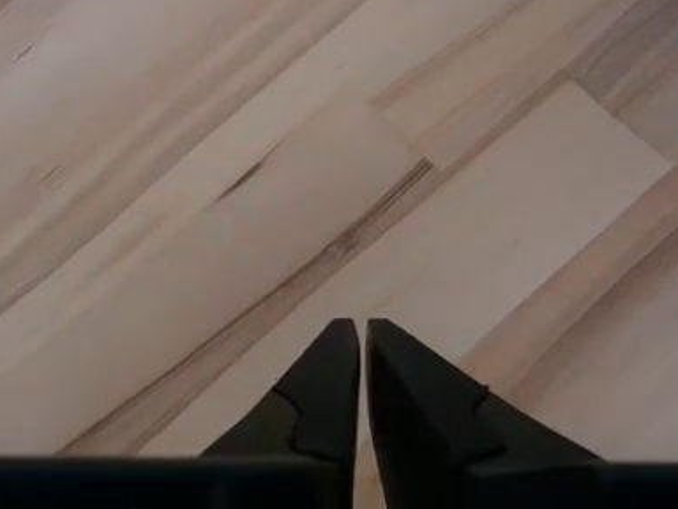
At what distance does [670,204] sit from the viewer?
0.569ft

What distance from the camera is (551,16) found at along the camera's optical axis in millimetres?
196

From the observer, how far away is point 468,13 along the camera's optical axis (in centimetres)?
20.1

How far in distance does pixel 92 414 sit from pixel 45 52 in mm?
146

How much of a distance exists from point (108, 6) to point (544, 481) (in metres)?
0.243

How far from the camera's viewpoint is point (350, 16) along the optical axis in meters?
0.207

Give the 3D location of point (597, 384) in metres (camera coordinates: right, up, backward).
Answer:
(0.072, -0.036, -0.163)

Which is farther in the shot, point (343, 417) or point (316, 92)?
point (316, 92)

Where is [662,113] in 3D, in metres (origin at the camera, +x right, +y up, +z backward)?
(0.100, 0.044, -0.182)

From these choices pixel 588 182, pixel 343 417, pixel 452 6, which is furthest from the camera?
pixel 452 6

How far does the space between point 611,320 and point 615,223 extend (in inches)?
1.16

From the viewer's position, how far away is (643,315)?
166mm

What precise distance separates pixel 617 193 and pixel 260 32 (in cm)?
13.5

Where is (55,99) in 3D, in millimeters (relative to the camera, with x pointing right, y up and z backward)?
(-111, 61, -217)

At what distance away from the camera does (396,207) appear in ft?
0.608

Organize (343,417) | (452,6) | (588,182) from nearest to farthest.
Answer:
(343,417)
(588,182)
(452,6)

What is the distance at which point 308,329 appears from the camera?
17.9 centimetres

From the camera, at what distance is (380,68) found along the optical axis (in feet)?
0.656

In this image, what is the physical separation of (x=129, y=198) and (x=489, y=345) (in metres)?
0.132

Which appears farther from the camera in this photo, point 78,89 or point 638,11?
point 78,89

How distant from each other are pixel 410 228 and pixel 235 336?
0.214ft

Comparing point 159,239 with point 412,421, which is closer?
point 412,421

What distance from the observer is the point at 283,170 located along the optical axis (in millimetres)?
195
